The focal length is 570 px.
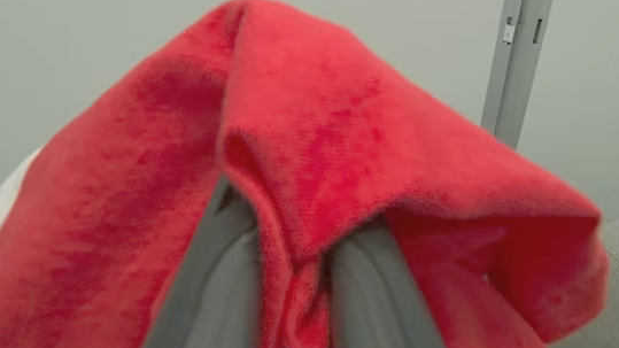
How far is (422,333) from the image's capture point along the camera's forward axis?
0.215 feet

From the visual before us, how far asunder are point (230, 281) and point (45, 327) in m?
0.048

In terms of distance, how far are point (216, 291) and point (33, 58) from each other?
54.8 cm

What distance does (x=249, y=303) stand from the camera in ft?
0.228

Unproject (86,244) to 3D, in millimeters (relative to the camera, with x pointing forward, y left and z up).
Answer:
(100, 39, -12)

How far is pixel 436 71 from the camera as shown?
2.414 feet

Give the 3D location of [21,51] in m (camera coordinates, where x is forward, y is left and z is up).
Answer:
(0.524, 0.282, 0.119)

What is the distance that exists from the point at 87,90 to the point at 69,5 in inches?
3.53

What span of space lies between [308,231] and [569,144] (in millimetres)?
913

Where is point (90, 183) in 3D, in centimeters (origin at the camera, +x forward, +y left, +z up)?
(10.3, 4.0, -0.2)

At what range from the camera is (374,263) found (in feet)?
0.238

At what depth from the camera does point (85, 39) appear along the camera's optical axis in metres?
0.542

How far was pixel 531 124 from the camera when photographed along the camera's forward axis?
0.845 meters

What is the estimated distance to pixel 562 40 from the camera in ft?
2.606

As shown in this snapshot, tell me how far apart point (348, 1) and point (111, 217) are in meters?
0.585

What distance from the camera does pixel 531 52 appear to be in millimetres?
784

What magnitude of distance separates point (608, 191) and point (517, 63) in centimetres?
33.9

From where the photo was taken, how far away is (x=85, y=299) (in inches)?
3.89
